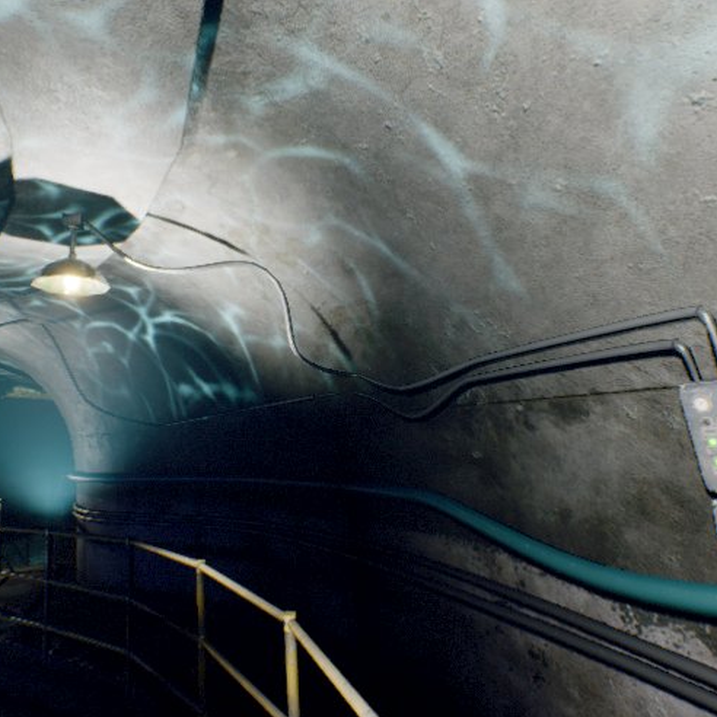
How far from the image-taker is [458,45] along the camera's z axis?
1700 millimetres

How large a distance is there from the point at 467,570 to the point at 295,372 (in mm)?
2260

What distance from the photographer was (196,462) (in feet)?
19.0

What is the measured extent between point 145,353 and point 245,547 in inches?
103

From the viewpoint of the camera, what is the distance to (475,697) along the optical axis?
316 cm

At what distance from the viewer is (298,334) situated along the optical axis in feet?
13.7

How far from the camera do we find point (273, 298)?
4.01 metres

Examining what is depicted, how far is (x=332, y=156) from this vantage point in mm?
2465

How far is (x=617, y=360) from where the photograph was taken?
6.96 feet

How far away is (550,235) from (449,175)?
1.75 ft

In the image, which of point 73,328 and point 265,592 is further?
point 73,328

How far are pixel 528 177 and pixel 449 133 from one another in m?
0.39

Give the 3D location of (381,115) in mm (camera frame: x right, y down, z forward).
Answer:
(98, -1110, 2109)

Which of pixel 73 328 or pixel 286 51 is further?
pixel 73 328

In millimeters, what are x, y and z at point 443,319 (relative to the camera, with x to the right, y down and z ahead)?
(525, -246, 2948)

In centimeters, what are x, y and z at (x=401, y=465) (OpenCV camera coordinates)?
(32, 83, 368)

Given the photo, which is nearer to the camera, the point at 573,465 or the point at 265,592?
the point at 573,465

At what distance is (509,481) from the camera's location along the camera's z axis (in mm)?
2879

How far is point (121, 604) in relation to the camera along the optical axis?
20.1ft

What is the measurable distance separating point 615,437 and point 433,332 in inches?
48.2

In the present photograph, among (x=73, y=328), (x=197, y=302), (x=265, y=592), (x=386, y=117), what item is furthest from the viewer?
(x=73, y=328)

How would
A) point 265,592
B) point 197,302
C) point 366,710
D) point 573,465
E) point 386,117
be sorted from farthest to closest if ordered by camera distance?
point 265,592 > point 197,302 > point 573,465 > point 386,117 > point 366,710

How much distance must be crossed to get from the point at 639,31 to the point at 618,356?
117 centimetres
